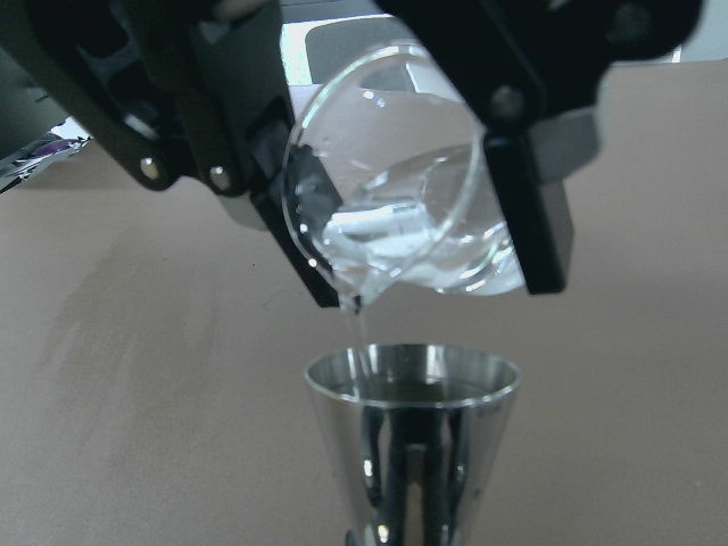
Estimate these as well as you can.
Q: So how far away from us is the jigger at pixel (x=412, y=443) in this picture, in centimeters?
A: 10.3 cm.
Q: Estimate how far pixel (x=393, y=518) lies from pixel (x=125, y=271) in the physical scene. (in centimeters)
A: 45.7 cm.
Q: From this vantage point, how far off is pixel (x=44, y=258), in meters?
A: 0.542 m.
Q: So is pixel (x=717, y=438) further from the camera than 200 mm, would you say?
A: Yes.
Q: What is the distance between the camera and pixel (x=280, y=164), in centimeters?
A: 12.1 cm.
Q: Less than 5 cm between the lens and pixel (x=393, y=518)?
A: No.
